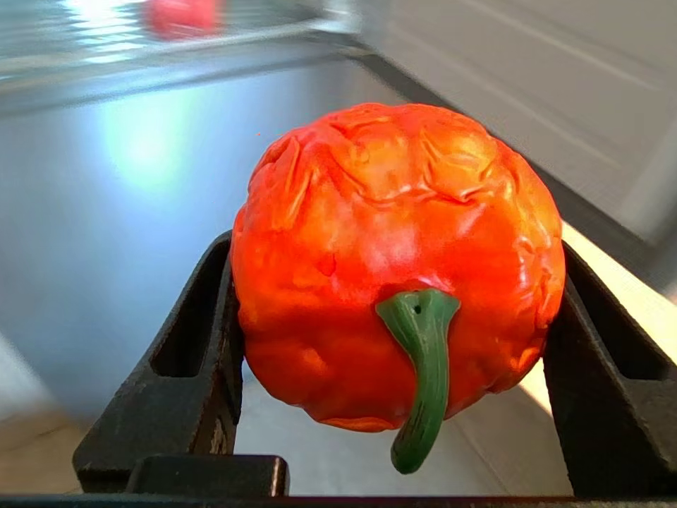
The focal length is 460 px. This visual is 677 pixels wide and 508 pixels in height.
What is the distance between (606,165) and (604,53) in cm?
7.2

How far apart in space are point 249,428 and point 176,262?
458 mm

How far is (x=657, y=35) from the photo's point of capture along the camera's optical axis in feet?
0.810

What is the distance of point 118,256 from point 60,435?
571 millimetres

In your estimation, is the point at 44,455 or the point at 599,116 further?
the point at 44,455

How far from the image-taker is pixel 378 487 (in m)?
0.936

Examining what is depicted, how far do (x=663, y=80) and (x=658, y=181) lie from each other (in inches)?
2.41

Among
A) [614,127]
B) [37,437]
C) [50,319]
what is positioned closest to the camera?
[614,127]

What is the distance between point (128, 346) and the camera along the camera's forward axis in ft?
2.801

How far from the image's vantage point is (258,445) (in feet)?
3.301

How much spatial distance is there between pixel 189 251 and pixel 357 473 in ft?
1.901

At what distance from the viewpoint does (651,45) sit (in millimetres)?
252

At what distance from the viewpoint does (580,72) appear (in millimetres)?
293

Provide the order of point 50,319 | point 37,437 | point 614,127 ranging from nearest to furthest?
point 614,127, point 50,319, point 37,437

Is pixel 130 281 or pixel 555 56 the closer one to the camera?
pixel 555 56

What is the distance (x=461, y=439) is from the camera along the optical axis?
1.005 metres

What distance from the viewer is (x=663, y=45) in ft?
0.808

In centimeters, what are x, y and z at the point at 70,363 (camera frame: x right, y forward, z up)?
(-47.4, 81.1, -19.2)

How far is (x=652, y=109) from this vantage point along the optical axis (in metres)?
0.265

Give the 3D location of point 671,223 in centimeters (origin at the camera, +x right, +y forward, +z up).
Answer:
(21.1, 28.2, 1.9)

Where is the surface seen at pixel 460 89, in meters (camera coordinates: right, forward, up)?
(0.105, 0.393, 0.143)

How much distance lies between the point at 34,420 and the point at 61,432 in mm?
77
